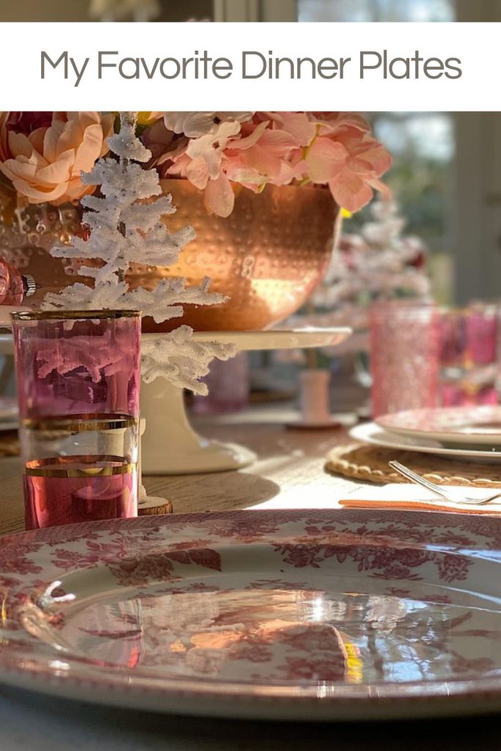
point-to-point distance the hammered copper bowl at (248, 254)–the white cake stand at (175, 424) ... 16.1cm.
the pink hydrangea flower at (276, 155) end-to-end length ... 17.3cm.
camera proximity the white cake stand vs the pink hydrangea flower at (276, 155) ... The pink hydrangea flower.
